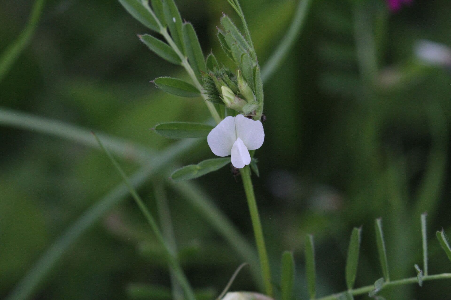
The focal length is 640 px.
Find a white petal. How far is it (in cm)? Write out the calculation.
Pixel: (223, 137)
Edges: (216, 155), (230, 115)
Span in the image = √((230 - 216)² + (155 - 115)²) = 42 px
Real span ≈ 1.2 cm
Depth = focal length · real span / span in the image = 640 · 1.2 / 42 = 18.3 cm
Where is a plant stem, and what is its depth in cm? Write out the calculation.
Pixel: (257, 229)
Edges: (244, 167), (271, 296)
Span in the image = √((271 - 244)² + (296 - 167)²) = 132 px
Real span ≈ 4.2 cm
Depth = focal length · real span / span in the image = 640 · 4.2 / 132 = 20.4 cm
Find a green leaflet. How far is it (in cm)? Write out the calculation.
Pixel: (381, 249)
Edges: (376, 218), (387, 281)
Span in the image = √((387 - 376)² + (281 - 218)²) = 64 px
Real span ≈ 2.1 cm
Depth = focal length · real span / span in the image = 640 · 2.1 / 64 = 21.0 cm
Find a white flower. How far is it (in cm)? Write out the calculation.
Pixel: (236, 139)
Edges: (208, 145), (264, 132)
Span in the image = √((264 - 208)² + (145 - 132)²) = 57 px
Real span ≈ 1.6 cm
Depth = focal length · real span / span in the image = 640 · 1.6 / 57 = 18.0 cm
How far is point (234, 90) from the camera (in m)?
0.193
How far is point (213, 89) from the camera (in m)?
0.195
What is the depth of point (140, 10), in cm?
22.5
